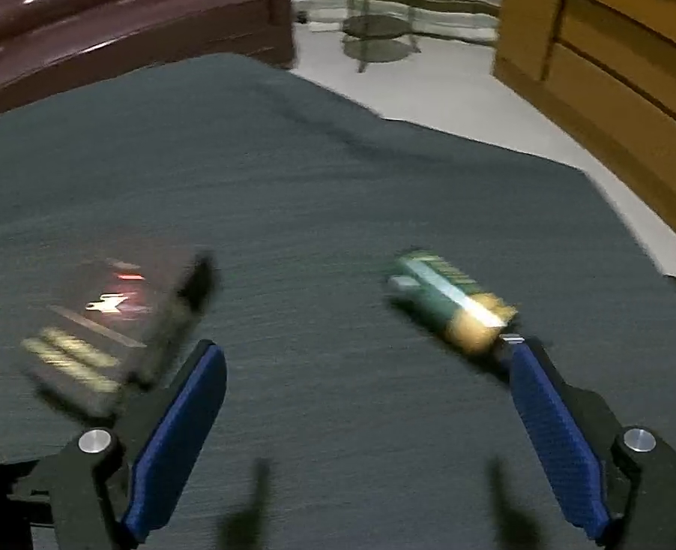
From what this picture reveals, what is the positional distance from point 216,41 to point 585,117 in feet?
4.12

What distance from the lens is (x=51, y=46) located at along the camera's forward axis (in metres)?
1.20

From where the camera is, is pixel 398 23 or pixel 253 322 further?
pixel 398 23

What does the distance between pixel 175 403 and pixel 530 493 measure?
0.12 meters

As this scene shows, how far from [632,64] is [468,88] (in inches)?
26.71

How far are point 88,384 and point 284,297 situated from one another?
0.303ft

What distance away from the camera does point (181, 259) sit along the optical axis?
0.19 metres

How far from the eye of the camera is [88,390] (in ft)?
0.50

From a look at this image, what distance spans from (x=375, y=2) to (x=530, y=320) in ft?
6.56

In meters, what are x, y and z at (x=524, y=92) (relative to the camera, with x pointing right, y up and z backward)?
(0.666, 0.648, -1.475)

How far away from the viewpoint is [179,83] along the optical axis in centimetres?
38.6

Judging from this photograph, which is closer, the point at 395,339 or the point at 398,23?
the point at 395,339

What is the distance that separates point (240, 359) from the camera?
18.3 centimetres

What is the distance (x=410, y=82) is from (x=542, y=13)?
0.56m

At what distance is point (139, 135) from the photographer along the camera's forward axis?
327 mm

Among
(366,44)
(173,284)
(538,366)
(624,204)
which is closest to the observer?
(538,366)

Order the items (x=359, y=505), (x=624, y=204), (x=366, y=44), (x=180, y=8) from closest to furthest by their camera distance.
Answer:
(x=359, y=505) → (x=624, y=204) → (x=180, y=8) → (x=366, y=44)

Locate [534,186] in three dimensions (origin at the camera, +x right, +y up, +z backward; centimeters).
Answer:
(11.5, 5.1, -25.1)

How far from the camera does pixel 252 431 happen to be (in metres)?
0.16

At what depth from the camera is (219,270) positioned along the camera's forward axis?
8.39 inches

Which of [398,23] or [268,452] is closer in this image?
[268,452]

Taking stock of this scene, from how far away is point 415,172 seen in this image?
264 mm

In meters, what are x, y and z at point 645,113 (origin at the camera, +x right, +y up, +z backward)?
(0.824, 0.418, -0.988)
